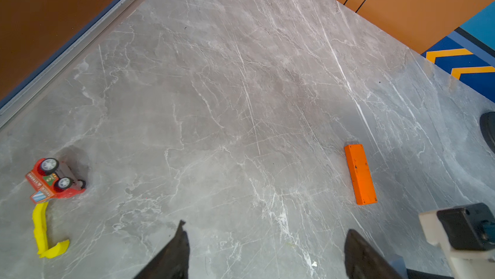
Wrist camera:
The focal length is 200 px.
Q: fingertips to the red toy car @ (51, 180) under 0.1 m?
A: no
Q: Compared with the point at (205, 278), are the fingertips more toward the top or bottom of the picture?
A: top
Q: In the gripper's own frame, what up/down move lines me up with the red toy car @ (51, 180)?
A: 0.043 m down
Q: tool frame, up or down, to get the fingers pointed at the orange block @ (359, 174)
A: down
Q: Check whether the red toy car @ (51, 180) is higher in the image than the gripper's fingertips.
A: yes
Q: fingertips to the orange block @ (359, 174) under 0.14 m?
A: no
